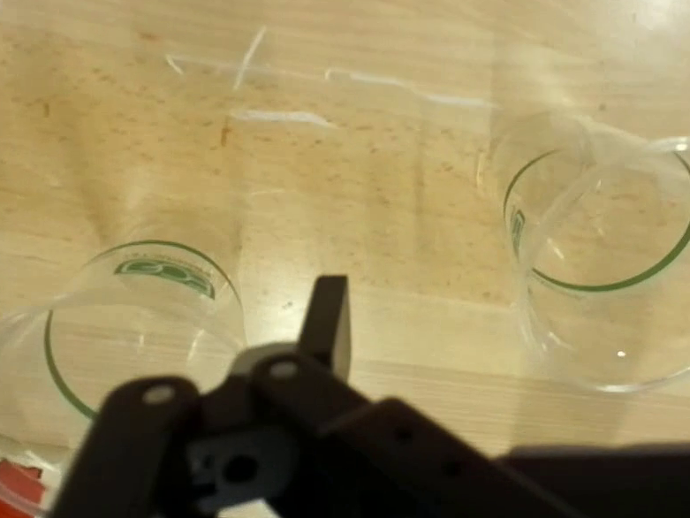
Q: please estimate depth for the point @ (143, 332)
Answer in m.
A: 0.323
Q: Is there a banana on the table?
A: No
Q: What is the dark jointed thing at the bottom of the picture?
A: A robot gripper
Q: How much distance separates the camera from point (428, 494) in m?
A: 0.076
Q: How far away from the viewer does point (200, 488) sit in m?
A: 0.106
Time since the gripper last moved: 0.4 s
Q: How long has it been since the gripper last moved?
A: 0.4 s
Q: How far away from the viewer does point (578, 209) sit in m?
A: 0.302
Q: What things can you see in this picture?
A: Two clear cups, a wooden surface and a black gripper
